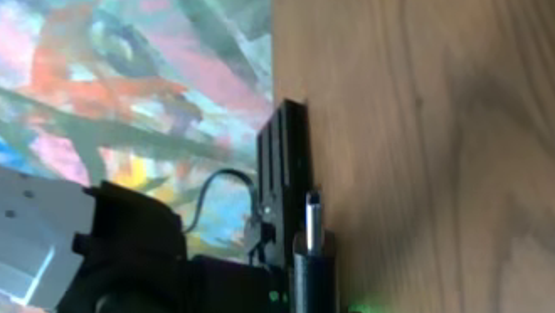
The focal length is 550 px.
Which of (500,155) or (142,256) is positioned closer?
(500,155)

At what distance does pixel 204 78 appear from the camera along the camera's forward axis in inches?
38.12

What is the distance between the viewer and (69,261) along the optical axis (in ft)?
1.00

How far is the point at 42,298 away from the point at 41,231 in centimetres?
3.6

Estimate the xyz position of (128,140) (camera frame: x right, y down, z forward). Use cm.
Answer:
(-29.1, -3.1, 108.8)

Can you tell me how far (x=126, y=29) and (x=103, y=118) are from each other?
21.8 centimetres

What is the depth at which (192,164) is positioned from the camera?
1.14 meters

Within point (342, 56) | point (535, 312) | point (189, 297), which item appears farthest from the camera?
point (342, 56)

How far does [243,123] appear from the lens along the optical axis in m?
1.05

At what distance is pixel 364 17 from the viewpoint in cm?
44.8

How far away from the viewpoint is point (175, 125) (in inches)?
41.67

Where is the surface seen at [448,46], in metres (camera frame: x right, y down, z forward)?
(0.106, -0.068, 0.332)

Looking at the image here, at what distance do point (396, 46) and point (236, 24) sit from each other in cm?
53.9

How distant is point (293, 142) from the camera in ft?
1.56

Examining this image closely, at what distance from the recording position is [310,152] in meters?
0.47

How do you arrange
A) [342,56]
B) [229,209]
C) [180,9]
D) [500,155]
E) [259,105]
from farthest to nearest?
1. [229,209]
2. [259,105]
3. [180,9]
4. [342,56]
5. [500,155]

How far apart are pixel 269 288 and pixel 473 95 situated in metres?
0.19

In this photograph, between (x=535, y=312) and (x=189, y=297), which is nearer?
(x=535, y=312)

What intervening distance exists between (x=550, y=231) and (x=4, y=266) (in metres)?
0.27

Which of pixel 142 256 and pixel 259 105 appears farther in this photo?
pixel 259 105

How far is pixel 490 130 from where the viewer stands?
0.28 meters

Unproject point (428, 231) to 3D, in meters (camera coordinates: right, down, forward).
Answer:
(0.084, 0.042, 0.299)

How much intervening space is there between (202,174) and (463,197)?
0.92 metres
